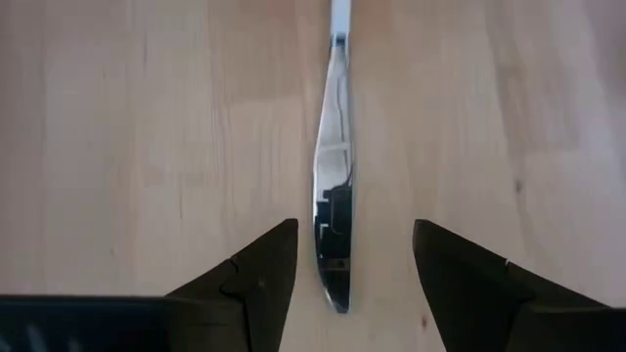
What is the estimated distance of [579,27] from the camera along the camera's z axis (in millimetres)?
152

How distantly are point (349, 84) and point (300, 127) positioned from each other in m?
0.033

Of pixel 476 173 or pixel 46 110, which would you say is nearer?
pixel 476 173

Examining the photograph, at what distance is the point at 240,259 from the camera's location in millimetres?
74

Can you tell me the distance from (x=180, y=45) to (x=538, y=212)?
0.196 metres

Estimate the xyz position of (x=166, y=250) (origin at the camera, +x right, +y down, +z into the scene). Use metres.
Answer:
(-0.073, 0.035, 0.154)

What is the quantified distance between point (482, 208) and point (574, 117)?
2.44 inches

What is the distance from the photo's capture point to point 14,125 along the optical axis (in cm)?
16.9

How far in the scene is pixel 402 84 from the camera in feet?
0.510

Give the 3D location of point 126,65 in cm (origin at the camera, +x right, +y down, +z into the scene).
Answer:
(-10.1, -6.2, 16.8)

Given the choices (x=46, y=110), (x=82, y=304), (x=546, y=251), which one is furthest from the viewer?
(x=46, y=110)

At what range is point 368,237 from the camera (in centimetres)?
14.8

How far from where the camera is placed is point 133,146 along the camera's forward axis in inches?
6.39

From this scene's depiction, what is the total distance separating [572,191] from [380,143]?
90 millimetres

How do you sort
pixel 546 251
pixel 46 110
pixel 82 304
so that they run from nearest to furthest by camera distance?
pixel 82 304
pixel 546 251
pixel 46 110

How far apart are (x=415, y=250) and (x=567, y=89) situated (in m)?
0.121

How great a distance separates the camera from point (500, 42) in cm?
15.4

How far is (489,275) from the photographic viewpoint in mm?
65

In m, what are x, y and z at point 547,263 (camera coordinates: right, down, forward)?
(0.104, 0.038, 0.141)

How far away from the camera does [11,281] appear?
158 millimetres

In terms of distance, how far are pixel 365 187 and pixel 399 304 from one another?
0.183 feet

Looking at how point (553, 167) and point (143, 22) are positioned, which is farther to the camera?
point (143, 22)
